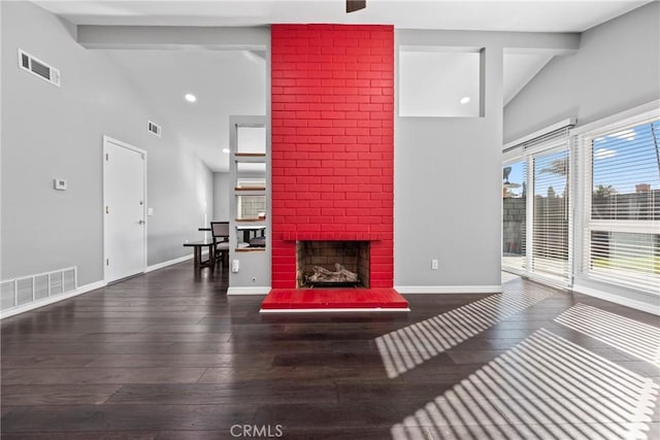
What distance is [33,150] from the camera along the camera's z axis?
3137 millimetres

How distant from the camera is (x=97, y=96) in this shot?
407cm

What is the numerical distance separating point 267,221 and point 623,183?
13.0 feet

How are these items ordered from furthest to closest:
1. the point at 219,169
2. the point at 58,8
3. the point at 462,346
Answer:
the point at 219,169 → the point at 58,8 → the point at 462,346

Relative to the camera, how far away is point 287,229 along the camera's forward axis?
3646 mm

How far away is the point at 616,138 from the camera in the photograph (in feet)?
11.2

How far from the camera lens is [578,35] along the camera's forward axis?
3771 millimetres

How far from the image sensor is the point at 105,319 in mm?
2787

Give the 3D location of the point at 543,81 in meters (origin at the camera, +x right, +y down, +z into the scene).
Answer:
(3.02, -1.95, 4.34)

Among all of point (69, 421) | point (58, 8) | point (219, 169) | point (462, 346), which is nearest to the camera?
point (69, 421)

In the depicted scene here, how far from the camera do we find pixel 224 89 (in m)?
5.00

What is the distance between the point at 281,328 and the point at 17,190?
2896 millimetres

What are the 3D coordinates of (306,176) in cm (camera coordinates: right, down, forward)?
(-27, -51, 364)

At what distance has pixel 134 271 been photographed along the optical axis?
4.85 metres

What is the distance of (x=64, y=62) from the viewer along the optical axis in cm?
353

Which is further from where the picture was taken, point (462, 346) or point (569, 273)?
point (569, 273)

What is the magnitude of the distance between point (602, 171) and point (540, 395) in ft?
10.5

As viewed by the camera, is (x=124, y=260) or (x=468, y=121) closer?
(x=468, y=121)

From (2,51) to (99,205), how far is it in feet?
6.00

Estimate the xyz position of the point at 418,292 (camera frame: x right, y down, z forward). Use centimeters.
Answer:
(107, 87, 371)

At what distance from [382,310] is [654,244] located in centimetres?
278

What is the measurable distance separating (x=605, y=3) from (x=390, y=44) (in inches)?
85.5

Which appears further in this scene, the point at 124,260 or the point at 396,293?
the point at 124,260
